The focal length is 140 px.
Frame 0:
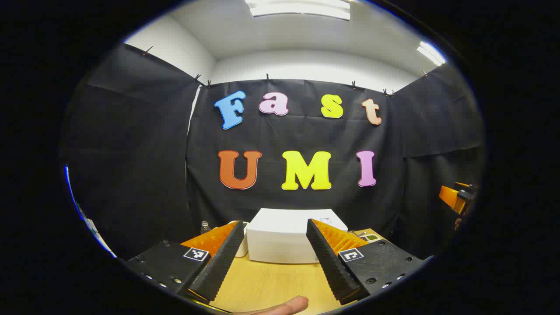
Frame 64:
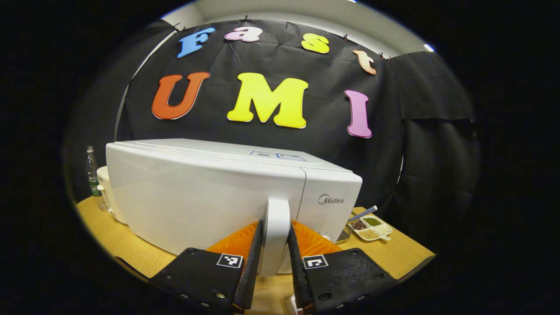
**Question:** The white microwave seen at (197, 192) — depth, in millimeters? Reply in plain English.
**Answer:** About 115 millimetres from the camera.

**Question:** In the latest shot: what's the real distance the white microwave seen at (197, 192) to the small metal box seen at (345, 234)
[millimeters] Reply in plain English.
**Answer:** Around 368 millimetres, point to point.

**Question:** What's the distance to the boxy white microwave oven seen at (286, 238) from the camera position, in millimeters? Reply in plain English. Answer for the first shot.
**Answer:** The boxy white microwave oven seen at (286, 238) sits about 431 millimetres away.

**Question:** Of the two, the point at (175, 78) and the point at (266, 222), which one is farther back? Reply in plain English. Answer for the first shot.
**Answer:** The point at (175, 78), it's more distant.

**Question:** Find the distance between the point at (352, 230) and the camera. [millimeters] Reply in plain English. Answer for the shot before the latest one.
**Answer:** It's 796 millimetres away.

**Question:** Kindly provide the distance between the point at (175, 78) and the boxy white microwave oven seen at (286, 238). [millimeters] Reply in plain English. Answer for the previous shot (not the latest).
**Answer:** Estimated: 1314 millimetres.

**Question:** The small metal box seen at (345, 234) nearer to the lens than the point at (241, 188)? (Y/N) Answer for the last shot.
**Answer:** N

